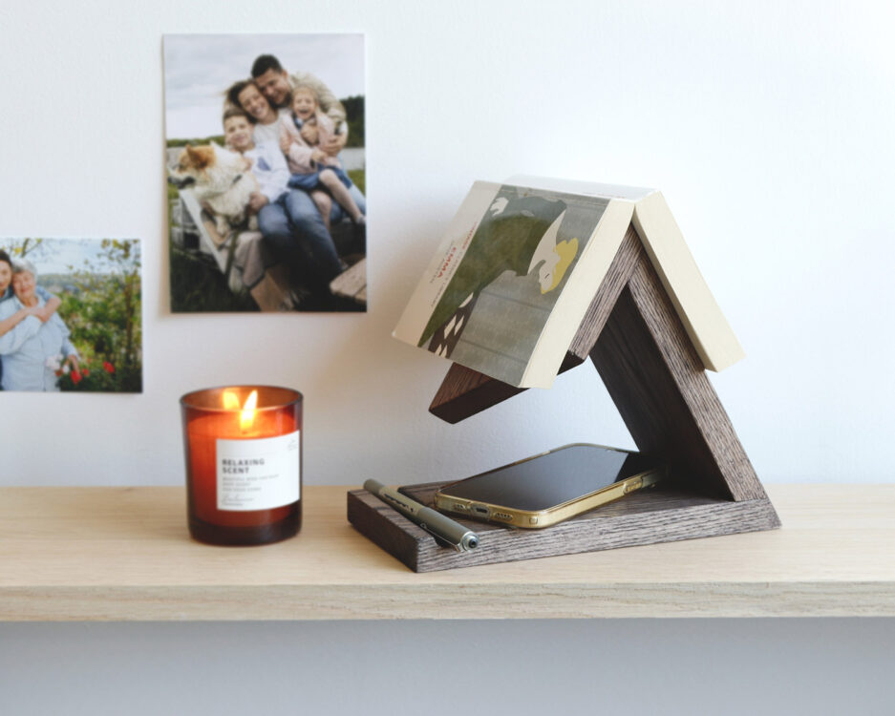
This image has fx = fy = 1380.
Judging from the image, how far is the base tray of stand at (565,536) from the open book at (547,277)?
A) 14.2 cm
B) 9.6 cm
A) 14.2 cm

How far off is the solid oak book stand at (649,415) from whoever took this picture?
A) 82.1 cm
B) 30.5 cm
C) 50.1 cm
D) 18.6 cm
A) 82.1 cm

How much distance lies between the solid oak book stand at (649,415) and the amber glass candle jar at (244,464), point to point?
A) 10.4 cm
B) 15.8 cm
C) 24.2 cm
C) 24.2 cm

What depth would a depth sensor at the camera report for the smartphone?
A) 36.9 cm
B) 78.8 cm
C) 17.3 cm
D) 8.1 cm
B) 78.8 cm

Give the depth of pixel (121,392) relative to the camera.
A) 88.0 cm
B) 269.6 cm
C) 154.0 cm
A) 88.0 cm

In this picture, how far from the camera is the gold phone case?
A) 46.2 cm
B) 17.4 cm
C) 28.4 cm
D) 75.3 cm
D) 75.3 cm

Depth of the open book from the viewer?
A) 74.1 cm
B) 7.0 cm
C) 15.4 cm
D) 33.8 cm
A) 74.1 cm

The smartphone at (549,485) from the gold phone case at (549,513), distance?
A) 3.7 cm
B) 1.0 cm
C) 0.5 cm
D) 1.9 cm
A) 3.7 cm

